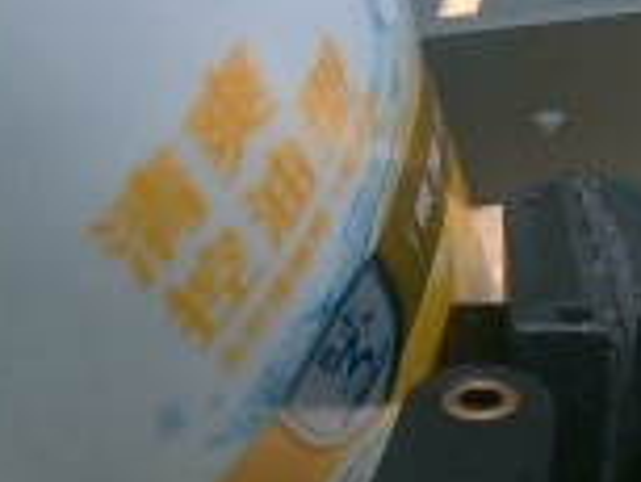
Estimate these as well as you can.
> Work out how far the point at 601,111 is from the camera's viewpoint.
roughly 12.6 cm
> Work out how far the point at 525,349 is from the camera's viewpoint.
roughly 7.8 cm
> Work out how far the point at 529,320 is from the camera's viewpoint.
roughly 7.8 cm
